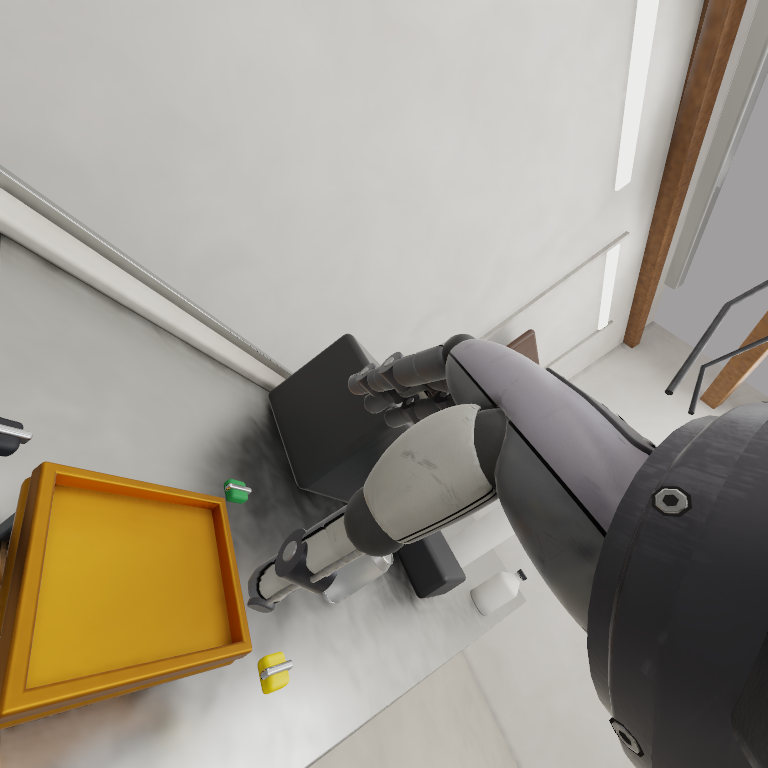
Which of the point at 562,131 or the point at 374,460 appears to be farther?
the point at 562,131

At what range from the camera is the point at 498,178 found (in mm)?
1721

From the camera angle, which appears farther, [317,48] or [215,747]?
[317,48]

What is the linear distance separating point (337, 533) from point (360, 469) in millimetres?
725

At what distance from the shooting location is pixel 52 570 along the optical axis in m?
0.260

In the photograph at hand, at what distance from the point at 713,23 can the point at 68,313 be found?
2664 millimetres

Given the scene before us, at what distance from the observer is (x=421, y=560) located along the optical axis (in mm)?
957

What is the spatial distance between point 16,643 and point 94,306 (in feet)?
1.728

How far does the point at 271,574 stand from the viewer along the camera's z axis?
0.108 m

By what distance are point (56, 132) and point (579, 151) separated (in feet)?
7.095

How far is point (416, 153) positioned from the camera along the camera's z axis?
57.64 inches

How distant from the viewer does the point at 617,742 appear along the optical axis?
2652 mm

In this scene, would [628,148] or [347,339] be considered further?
[628,148]

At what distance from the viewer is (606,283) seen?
9.237 ft

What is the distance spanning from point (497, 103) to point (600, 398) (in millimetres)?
3184

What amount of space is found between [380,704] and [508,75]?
2005 millimetres

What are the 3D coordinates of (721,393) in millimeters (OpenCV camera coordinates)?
(2918, 82, 3037)

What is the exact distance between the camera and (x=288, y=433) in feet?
2.698

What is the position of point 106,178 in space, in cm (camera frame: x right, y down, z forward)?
(-87.0, -64.4, 110.1)

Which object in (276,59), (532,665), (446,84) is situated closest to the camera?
(276,59)

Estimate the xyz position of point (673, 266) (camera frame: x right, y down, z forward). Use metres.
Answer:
(1.999, -0.811, 2.425)

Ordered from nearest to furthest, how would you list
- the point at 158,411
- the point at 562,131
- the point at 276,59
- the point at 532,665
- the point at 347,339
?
the point at 158,411 < the point at 347,339 < the point at 276,59 < the point at 562,131 < the point at 532,665

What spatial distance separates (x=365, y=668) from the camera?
1.909ft
